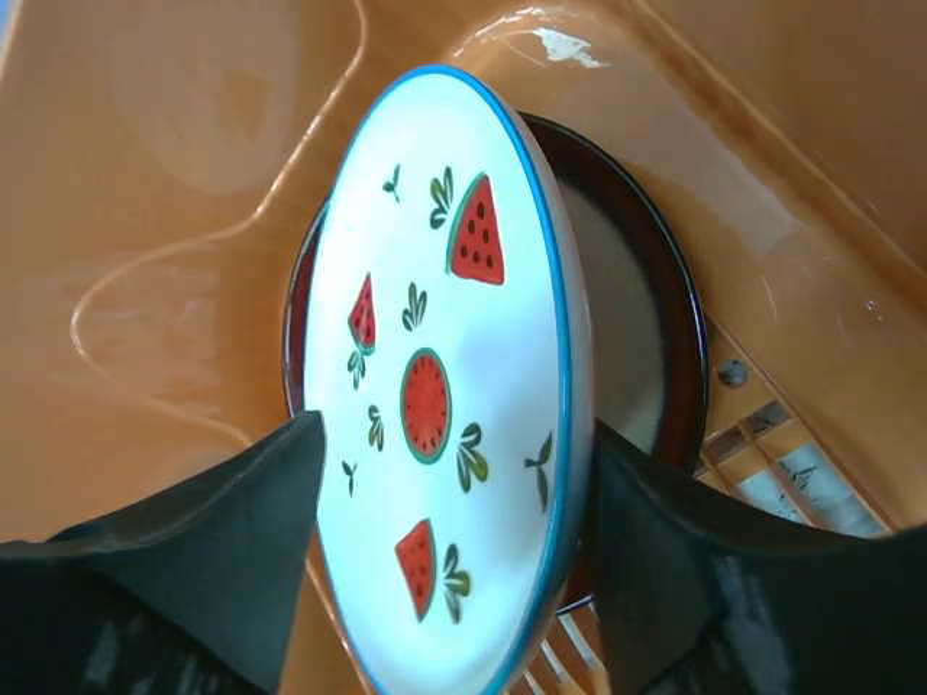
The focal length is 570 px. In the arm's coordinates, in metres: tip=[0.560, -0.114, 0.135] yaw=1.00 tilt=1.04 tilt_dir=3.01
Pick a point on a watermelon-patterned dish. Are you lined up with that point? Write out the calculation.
Watermelon-patterned dish: pixel (449, 312)
Where the gripper would land, going straight down: (478, 420)
Offset right in the image: about -0.014 m
Offset up in the image: about 0.033 m
Image right, in the arm's axes = (cos(yaw), sin(yaw)) = (cos(1.00), sin(1.00)) = (0.540, 0.841)
Image up, in the arm's axes = (-sin(yaw), cos(yaw)) = (-0.841, 0.540)
Move = offset right * image right + offset up * image up = -0.014 * (0.540, 0.841) + 0.033 * (-0.841, 0.540) = (-0.035, 0.006) m
Target = tip + move = (0.560, -0.114) + (-0.035, 0.006) = (0.525, -0.108) m
Distance to move = sqrt((-0.035)^2 + 0.006^2) = 0.036 m
Lined up (within 0.02 m)? 0.036 >= 0.02, so no
